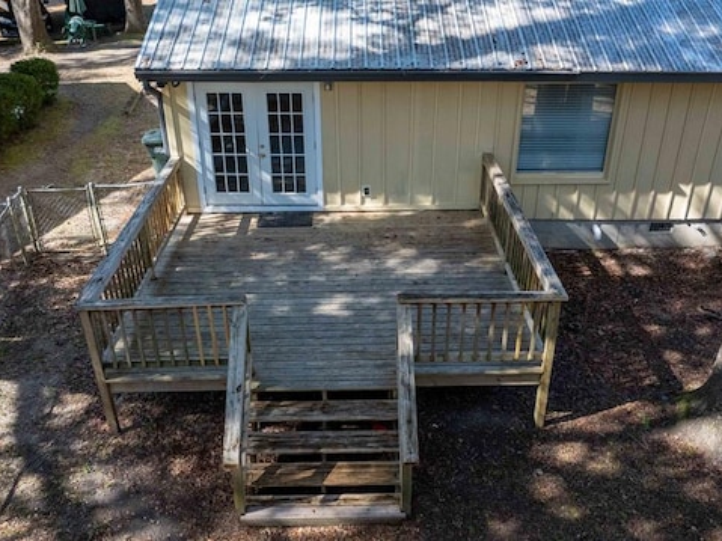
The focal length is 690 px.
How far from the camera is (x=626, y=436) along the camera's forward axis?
620cm

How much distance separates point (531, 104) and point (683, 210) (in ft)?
8.69

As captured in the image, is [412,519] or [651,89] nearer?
[412,519]

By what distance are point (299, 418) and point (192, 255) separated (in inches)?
118

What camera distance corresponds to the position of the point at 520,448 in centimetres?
610

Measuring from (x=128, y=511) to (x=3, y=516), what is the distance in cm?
99

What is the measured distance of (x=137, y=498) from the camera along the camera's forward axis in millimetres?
5648

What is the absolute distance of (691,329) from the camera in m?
7.84

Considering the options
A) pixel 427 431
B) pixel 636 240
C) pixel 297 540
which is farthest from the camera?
pixel 636 240

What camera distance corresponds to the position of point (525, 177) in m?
8.85

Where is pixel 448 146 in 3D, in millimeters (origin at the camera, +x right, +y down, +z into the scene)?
(1106, -1562, 8649)

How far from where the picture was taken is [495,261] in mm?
7826

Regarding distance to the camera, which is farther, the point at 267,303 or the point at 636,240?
the point at 636,240

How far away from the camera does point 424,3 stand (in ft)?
29.5

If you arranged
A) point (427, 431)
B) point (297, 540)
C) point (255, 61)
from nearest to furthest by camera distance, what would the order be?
1. point (297, 540)
2. point (427, 431)
3. point (255, 61)

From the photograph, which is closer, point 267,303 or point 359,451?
point 359,451

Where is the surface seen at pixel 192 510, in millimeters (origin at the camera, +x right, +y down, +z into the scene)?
(-1357, 1927, 5532)

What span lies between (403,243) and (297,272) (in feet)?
4.64

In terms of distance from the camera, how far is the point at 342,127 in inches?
334

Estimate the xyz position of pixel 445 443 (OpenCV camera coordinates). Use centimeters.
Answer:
(76, 156, 614)

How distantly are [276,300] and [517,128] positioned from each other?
3.80 m

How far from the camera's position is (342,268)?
7715 mm

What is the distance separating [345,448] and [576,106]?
17.6 ft
